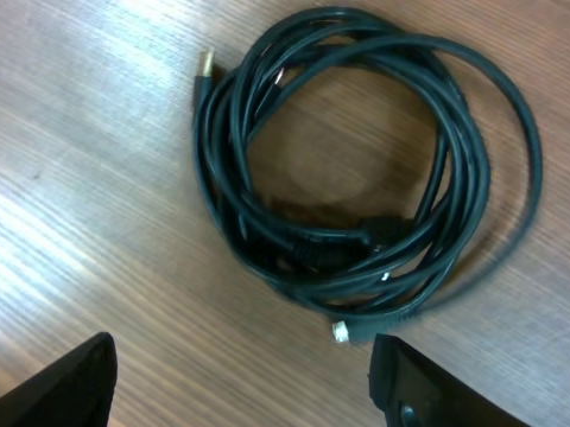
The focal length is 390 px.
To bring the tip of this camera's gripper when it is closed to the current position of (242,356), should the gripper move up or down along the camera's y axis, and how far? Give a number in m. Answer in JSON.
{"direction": "down", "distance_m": 0.047}

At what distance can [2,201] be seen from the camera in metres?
0.218

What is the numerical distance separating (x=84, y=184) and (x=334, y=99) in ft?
0.487

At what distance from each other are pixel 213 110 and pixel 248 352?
0.135m

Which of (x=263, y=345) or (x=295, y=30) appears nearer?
(x=295, y=30)

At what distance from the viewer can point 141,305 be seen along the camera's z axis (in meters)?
0.219

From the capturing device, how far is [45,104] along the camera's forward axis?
0.691 feet

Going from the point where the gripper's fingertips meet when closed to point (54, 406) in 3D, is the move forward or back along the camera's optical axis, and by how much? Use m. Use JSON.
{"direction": "back", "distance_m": 0.032}

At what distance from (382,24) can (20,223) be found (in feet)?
0.753

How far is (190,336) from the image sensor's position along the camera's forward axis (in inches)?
8.64

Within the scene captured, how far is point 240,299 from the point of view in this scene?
0.216 m

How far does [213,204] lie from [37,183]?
0.363 ft

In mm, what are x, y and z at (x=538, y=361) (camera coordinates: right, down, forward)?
(130, 76, 210)

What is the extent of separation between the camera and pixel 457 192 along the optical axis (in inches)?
7.17

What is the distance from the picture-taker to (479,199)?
0.593 ft

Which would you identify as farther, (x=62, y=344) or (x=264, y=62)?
(x=62, y=344)

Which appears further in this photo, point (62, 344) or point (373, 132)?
point (62, 344)

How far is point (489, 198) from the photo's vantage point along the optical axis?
20.3 cm

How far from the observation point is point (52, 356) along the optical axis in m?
0.226

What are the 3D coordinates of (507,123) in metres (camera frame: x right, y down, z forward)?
(0.109, -0.044, 0.200)

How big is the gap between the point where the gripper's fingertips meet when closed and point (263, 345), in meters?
0.130

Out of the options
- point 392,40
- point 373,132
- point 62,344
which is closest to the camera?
point 392,40

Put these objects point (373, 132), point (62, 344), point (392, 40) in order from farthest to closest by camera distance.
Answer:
point (62, 344) → point (373, 132) → point (392, 40)

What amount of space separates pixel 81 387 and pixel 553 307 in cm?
22.2

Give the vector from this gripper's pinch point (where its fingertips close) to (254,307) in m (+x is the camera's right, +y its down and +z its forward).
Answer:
(-0.008, 0.018, 0.121)

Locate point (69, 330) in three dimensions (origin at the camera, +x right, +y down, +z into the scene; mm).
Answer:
(-132, 72, 224)

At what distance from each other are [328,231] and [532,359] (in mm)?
128
